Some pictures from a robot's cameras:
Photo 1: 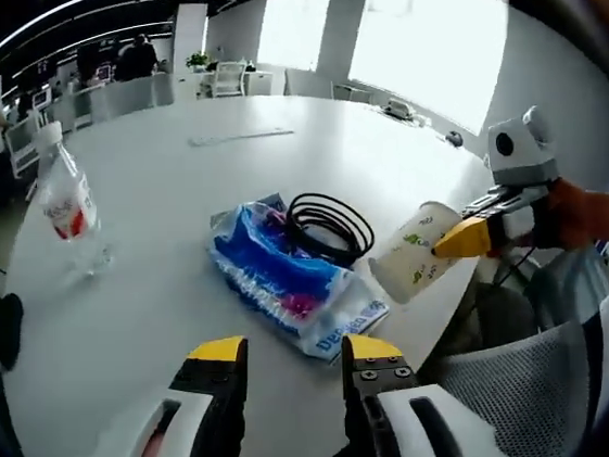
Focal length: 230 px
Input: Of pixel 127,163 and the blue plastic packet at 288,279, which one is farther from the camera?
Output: Farther: pixel 127,163
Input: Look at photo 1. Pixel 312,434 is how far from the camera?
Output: Roughly 12.6 cm from the viewpoint.
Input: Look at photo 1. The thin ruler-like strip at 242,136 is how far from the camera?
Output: Close to 53.6 cm.
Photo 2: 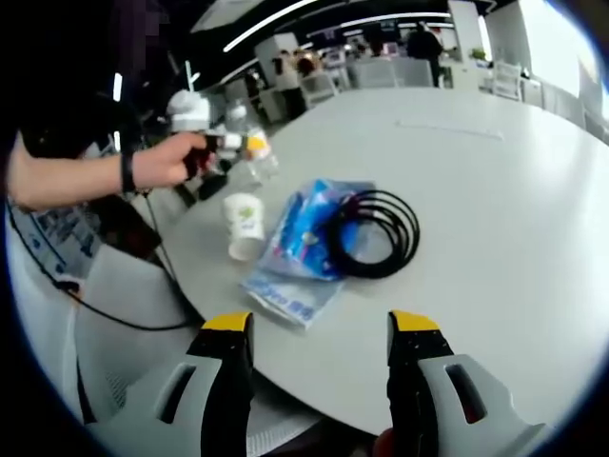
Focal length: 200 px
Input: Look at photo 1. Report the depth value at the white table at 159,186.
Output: The white table at 159,186 sits about 32.3 cm away.
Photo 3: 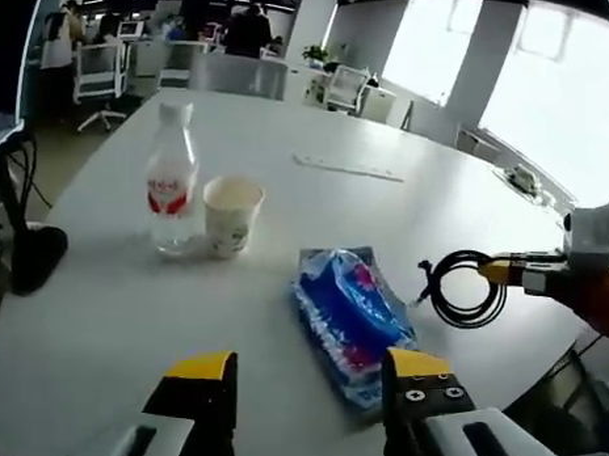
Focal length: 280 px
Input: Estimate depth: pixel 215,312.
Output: Pixel 215,312 sits about 26.3 cm away.
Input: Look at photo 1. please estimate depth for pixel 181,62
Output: It's roughly 373.2 cm from the lens.
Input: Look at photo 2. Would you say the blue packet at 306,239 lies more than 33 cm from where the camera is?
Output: No.
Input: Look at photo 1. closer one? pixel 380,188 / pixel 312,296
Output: It looks like pixel 312,296 is nearer.
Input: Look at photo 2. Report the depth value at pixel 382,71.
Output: Maybe 84.9 cm.
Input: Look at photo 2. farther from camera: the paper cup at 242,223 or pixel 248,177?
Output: The farther one is pixel 248,177.
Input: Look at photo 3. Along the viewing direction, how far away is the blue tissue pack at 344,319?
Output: That's 26.4 cm.
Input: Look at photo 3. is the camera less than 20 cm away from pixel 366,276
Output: No.
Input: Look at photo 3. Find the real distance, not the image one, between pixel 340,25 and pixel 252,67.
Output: roughly 595.9 cm
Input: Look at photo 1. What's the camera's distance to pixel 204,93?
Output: I'd estimate 274.4 cm.
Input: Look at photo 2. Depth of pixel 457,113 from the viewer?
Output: It's roughly 43.0 cm from the lens.
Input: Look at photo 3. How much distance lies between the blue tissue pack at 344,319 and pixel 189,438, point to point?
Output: Around 22.7 cm, point to point.
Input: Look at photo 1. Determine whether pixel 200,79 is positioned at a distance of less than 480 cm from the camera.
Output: Yes.
